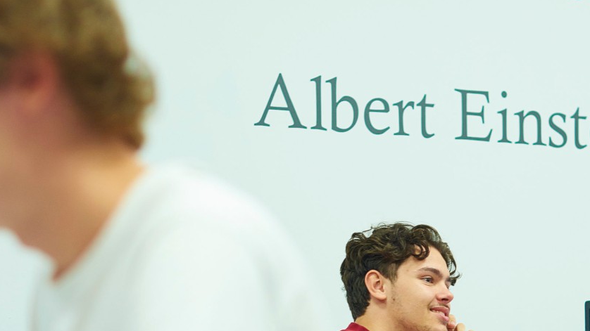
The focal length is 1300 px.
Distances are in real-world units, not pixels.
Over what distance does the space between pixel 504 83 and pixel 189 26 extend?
109 centimetres

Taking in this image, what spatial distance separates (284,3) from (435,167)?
0.71 meters

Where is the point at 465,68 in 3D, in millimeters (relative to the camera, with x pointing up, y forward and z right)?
(316, 4193, 555)

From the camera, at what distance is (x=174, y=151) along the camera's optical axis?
12.4ft

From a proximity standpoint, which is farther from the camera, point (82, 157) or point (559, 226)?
point (559, 226)

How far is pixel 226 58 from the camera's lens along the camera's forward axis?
3.89 metres

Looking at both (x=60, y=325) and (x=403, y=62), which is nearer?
(x=60, y=325)

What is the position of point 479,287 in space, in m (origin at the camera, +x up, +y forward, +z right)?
(-0.39, 4.11, 0.59)

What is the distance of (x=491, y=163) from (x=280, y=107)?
0.74m

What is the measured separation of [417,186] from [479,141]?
0.27 meters

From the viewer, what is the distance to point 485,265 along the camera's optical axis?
4.13 metres

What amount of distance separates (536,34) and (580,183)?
0.52 m

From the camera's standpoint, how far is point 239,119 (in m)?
3.88

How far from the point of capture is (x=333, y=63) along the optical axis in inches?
159

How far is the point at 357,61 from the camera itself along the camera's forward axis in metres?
4.06

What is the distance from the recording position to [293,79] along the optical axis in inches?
156

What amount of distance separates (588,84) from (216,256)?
3741 millimetres

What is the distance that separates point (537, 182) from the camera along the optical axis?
4.25m

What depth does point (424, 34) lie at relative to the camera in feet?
13.7

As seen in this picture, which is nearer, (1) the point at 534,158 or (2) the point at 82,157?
(2) the point at 82,157

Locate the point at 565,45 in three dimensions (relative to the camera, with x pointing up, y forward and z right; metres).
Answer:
(0.41, 4.35, 0.92)
